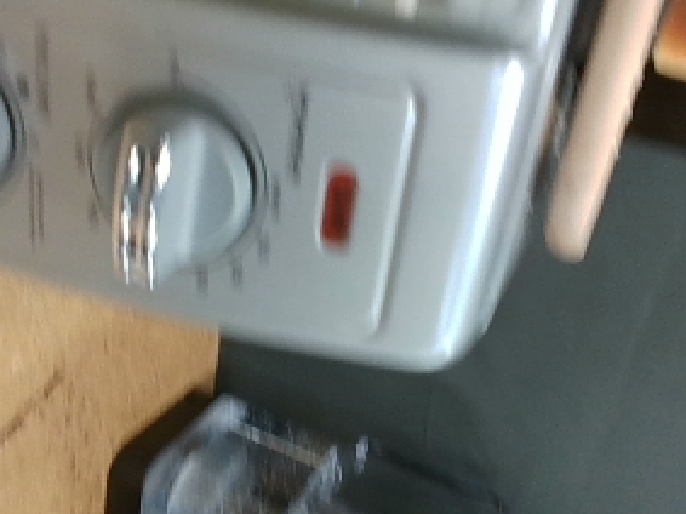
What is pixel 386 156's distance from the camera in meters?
0.167

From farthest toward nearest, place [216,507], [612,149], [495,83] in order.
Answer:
[216,507] → [612,149] → [495,83]

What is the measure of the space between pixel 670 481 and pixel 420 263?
434mm

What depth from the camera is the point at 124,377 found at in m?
0.524

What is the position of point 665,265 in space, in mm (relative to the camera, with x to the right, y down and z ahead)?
(204, 5, 467)

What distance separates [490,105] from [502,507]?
499 mm

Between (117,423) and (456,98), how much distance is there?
0.442 m

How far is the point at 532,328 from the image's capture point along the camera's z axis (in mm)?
520

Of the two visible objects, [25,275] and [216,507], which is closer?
[25,275]

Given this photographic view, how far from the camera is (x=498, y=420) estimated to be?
56.4 centimetres

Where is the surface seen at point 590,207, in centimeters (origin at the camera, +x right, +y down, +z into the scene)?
(6.6, -1.3, 19.6)

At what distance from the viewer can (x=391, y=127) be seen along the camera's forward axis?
0.540 feet

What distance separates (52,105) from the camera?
0.178 m

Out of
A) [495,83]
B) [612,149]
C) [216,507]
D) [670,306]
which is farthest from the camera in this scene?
[216,507]

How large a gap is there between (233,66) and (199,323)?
0.066 m

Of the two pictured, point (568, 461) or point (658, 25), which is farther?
point (568, 461)

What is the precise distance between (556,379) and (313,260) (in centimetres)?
39.2

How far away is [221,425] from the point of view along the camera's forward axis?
60.6 centimetres

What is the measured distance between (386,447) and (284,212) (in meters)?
0.478

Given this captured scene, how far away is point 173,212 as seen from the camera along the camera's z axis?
16.6cm

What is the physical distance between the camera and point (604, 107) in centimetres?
17.7

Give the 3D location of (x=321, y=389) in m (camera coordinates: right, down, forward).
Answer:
(-0.018, 0.112, 0.626)
